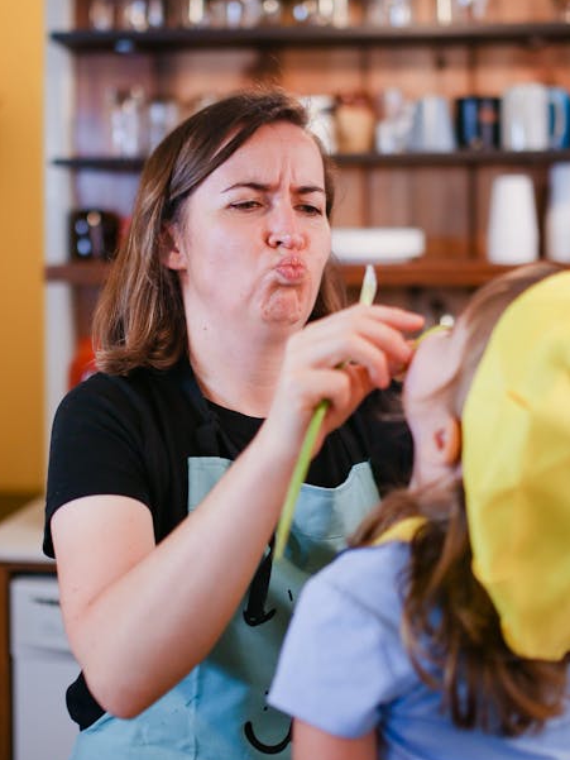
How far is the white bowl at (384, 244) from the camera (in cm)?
294.3
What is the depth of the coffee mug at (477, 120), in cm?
302.3
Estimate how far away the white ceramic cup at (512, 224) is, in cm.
299.6
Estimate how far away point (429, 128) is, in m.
3.031
